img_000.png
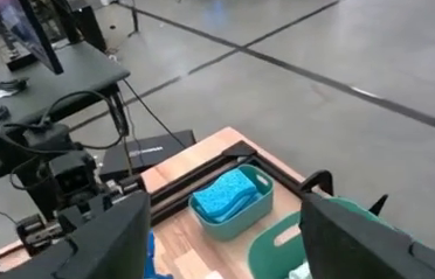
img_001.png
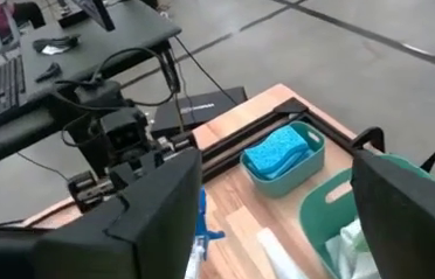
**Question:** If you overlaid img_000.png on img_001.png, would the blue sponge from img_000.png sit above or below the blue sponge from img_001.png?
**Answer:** below

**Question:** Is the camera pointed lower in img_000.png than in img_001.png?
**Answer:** no

